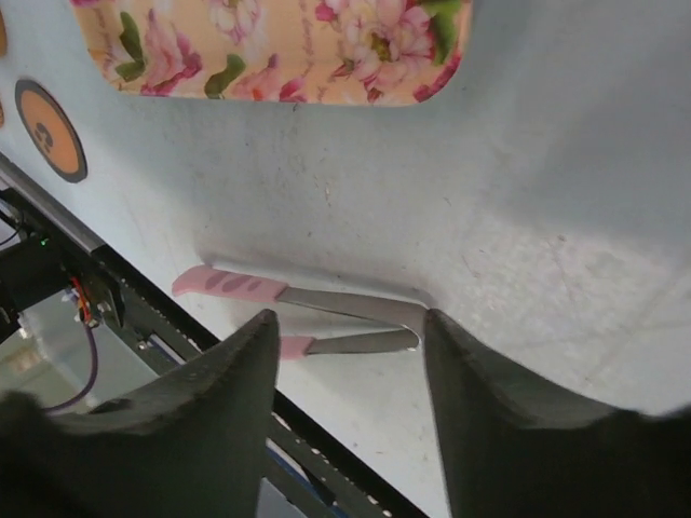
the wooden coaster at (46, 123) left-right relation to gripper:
left
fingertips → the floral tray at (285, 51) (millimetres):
106
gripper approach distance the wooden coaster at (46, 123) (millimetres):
229
